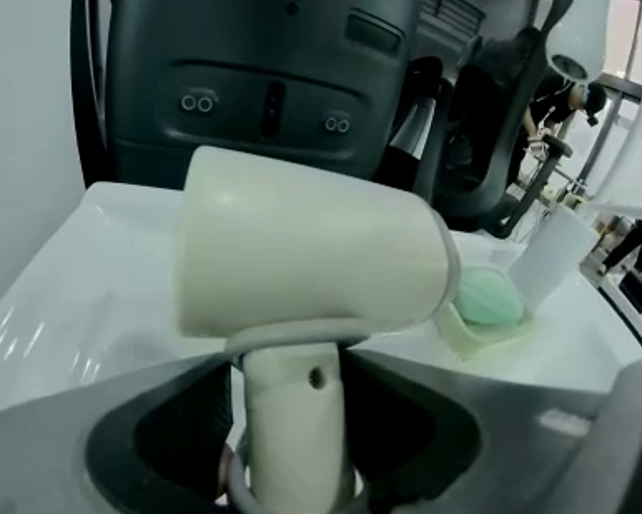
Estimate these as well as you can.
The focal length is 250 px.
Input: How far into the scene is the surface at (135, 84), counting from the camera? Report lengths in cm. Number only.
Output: 26
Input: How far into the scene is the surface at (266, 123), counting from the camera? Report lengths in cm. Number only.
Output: 37
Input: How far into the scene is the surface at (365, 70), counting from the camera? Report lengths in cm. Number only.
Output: 37
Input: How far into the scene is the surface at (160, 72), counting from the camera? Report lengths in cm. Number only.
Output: 26
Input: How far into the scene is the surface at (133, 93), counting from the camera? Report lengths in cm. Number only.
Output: 27
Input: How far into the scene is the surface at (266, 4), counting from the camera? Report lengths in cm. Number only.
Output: 25
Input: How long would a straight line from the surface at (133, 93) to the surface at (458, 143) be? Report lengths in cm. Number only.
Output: 74
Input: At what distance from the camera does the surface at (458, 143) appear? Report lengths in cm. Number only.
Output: 61
